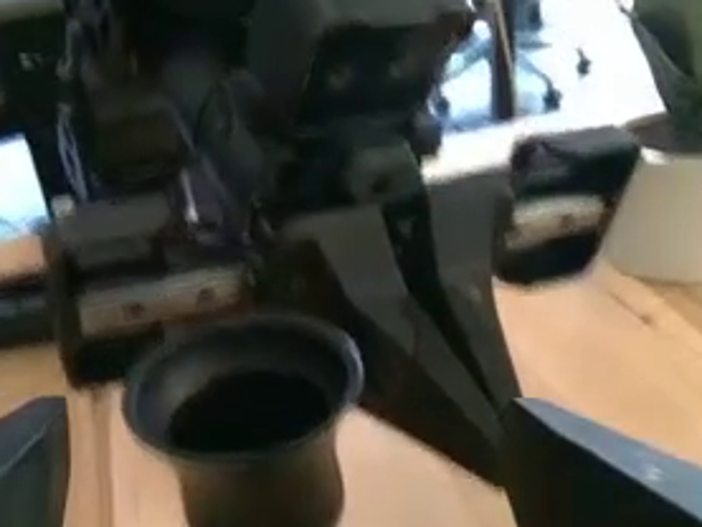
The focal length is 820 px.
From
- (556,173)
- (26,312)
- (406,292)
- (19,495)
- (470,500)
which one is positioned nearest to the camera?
(19,495)

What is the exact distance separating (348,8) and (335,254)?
0.060m

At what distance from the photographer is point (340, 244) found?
215mm

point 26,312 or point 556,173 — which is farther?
point 26,312

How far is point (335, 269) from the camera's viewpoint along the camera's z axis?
211 mm

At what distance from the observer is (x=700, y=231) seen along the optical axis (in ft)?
1.570

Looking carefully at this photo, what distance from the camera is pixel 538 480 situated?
0.328ft

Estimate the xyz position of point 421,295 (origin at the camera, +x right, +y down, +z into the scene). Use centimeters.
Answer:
(1.8, 0.9, 22.5)

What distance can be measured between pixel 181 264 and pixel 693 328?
321 millimetres

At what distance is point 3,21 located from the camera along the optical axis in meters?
0.777

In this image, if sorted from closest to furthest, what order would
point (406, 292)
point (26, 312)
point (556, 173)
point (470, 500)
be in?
point (406, 292)
point (556, 173)
point (470, 500)
point (26, 312)

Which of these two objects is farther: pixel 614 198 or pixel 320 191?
pixel 614 198

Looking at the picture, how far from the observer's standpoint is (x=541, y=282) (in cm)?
29.4

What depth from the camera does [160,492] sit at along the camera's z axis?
0.375 meters

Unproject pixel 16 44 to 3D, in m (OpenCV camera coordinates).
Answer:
(-0.337, -0.222, 0.790)

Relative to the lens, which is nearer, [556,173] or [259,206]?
[259,206]

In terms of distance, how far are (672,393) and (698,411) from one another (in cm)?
1.5

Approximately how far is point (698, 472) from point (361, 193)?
15.0 cm

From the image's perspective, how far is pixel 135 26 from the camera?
1.017 ft

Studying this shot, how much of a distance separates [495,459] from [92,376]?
0.362 feet

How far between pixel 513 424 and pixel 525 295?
1.296 feet

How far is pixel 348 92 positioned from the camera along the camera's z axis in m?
0.220

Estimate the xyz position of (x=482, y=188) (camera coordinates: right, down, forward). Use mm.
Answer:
(35, -21, 239)
